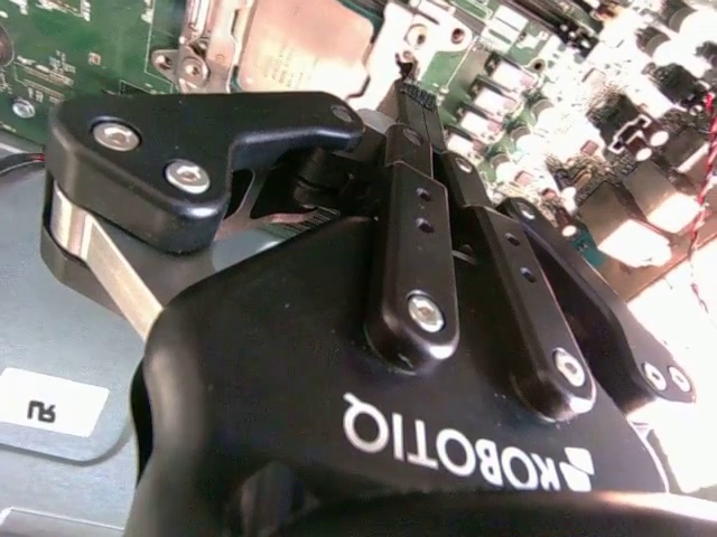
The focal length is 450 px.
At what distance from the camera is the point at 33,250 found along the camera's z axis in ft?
0.543

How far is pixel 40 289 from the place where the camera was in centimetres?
15.7

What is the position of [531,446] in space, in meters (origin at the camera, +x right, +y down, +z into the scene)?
(0.024, 0.025, 0.061)

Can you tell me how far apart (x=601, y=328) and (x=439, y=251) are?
0.041 m

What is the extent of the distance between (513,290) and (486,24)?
117 millimetres

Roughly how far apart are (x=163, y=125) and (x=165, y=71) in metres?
0.114

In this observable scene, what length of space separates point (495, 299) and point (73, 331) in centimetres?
14.4

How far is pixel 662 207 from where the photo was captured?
16.9cm

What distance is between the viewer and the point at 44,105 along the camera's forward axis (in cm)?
18.3

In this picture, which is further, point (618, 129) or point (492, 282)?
point (618, 129)

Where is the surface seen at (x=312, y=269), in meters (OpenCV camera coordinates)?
(-0.007, 0.000, 0.070)

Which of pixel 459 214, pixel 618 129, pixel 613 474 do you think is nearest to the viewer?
pixel 613 474

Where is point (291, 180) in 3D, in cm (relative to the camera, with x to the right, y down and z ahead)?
(-1.5, -2.0, 10.5)

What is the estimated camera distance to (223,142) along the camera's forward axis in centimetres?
8.0

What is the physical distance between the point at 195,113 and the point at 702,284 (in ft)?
0.595

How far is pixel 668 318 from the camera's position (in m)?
0.172

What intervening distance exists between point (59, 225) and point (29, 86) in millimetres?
147

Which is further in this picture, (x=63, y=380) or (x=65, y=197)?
(x=63, y=380)

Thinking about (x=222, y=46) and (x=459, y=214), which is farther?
(x=222, y=46)

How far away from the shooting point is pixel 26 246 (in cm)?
16.5

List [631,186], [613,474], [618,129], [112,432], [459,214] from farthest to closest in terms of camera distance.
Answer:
[631,186] > [618,129] > [112,432] > [459,214] > [613,474]

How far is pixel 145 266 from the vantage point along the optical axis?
67 mm

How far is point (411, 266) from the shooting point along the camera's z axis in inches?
2.80
